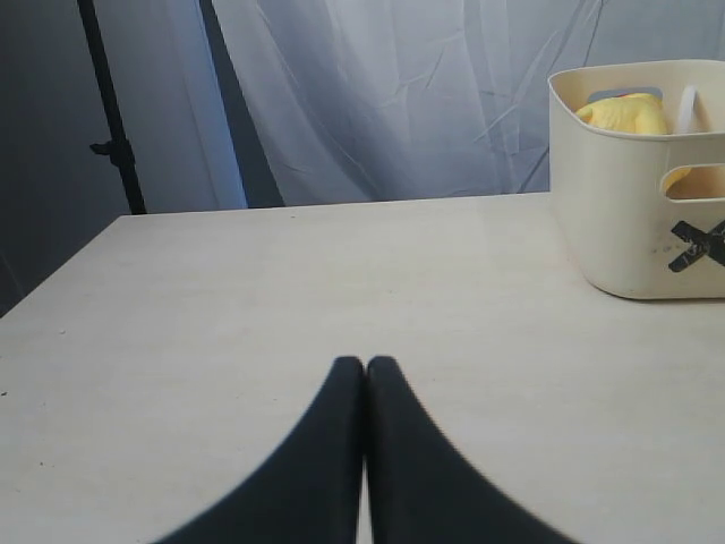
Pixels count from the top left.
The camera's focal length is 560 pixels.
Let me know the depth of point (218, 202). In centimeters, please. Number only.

105.7

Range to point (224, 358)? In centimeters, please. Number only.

45.2

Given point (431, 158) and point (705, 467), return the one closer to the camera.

point (705, 467)

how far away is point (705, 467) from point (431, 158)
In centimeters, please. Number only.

59.9

